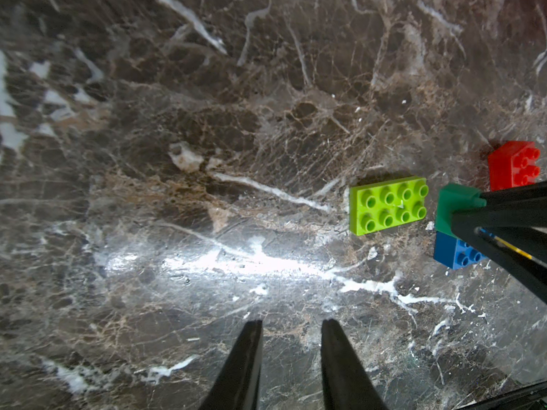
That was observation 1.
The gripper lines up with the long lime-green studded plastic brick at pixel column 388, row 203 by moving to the right.
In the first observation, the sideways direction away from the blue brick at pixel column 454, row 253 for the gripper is left.
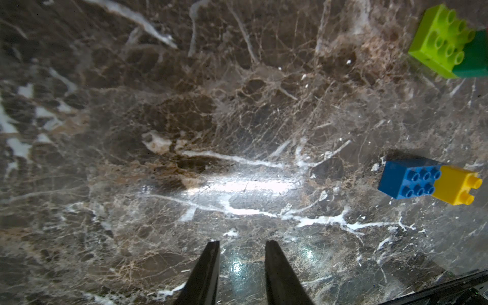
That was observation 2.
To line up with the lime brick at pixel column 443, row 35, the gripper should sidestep right.
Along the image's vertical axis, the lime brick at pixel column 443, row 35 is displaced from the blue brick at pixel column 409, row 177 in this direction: up.
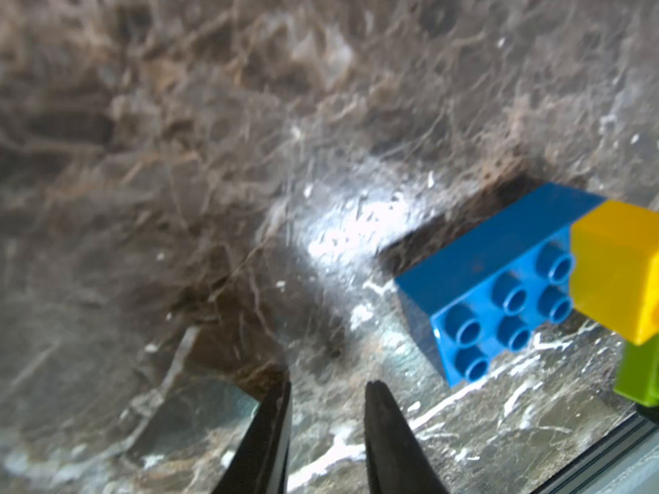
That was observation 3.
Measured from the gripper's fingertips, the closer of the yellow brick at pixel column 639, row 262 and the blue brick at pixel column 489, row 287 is the blue brick.
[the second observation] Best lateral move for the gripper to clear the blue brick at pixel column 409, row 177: left.
